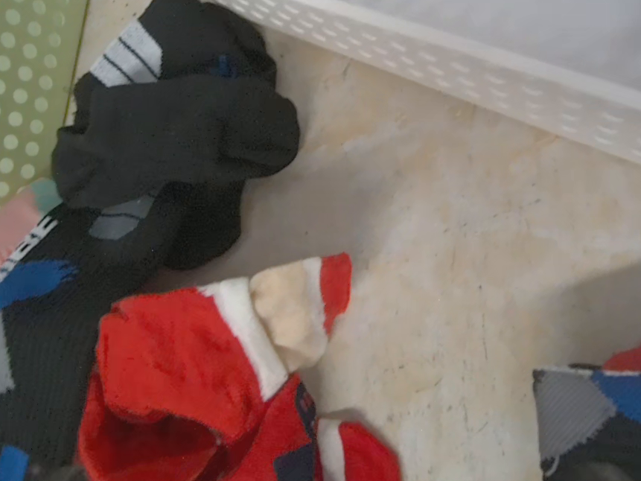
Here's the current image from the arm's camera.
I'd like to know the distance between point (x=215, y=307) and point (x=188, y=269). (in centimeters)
9.7 centimeters.

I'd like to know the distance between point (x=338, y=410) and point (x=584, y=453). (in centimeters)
11.8 centimeters.

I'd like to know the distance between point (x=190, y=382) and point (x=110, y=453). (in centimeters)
4.9 centimeters.

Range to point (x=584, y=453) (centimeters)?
17.7 centimeters.

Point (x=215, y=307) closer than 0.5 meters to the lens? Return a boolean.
True

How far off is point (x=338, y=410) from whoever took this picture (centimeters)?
26.2 centimeters.

